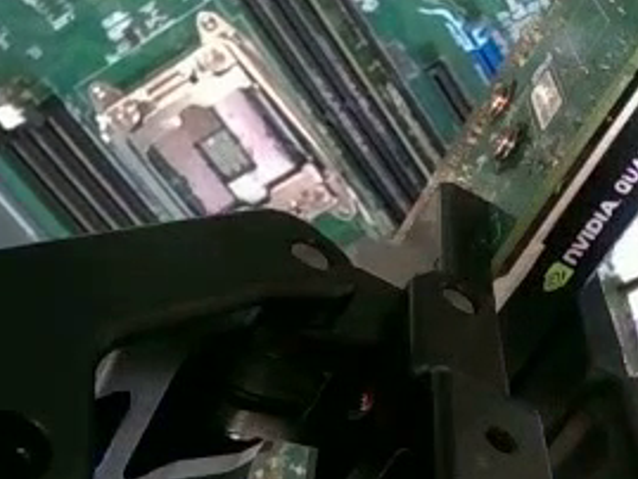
> Find the depth of point x=311, y=143. Reply in plain English.
Roughly 15.6 inches.
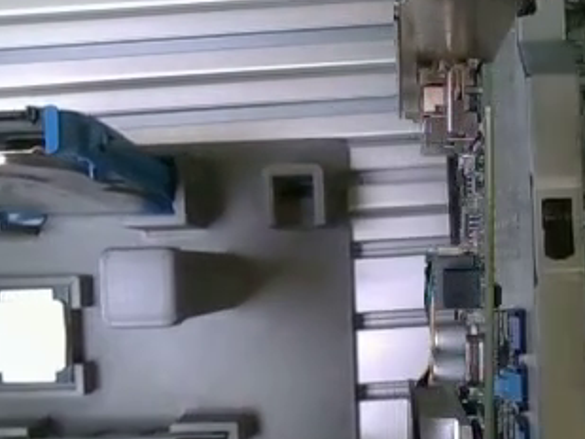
> Find the depth of point x=563, y=212. Reply in plain English.
Roughly 9.2 inches.
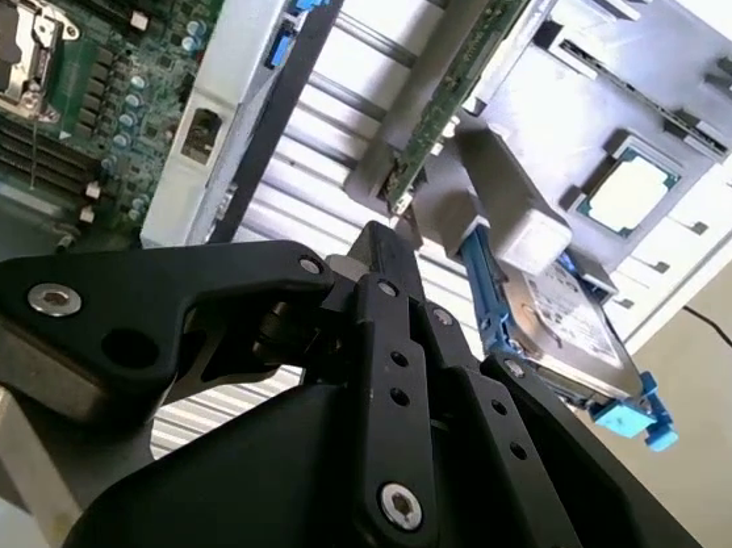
> Find the depth of point x=686, y=201. Reply in plain English.
Roughly 15.0 inches.
